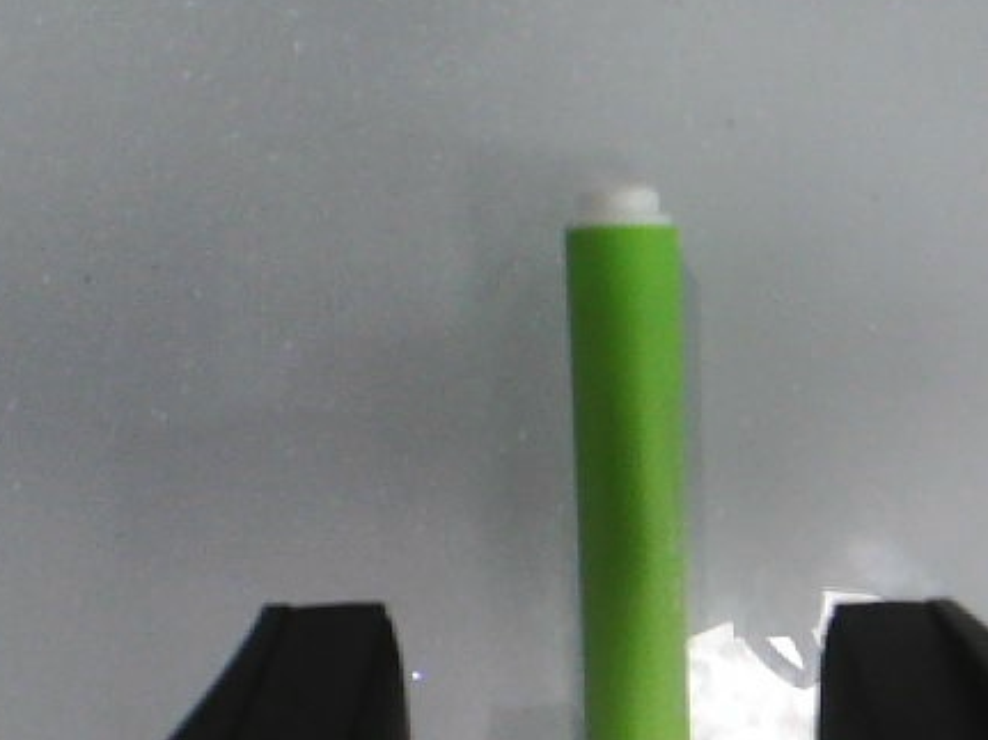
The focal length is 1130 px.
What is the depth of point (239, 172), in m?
0.17
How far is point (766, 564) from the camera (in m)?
0.17
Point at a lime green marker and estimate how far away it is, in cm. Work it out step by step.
Position in the image: (624, 269)
Edge pixels: (581, 542), (681, 541)
Size in the image = sqrt((681 - 581)**2 + (542 - 541)**2) = 100 px
Real size ~ 1.5 cm
Distance = focal length * real size / size in the image = 1130 * 1.5 / 100 = 16.9 cm
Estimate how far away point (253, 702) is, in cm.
9.4
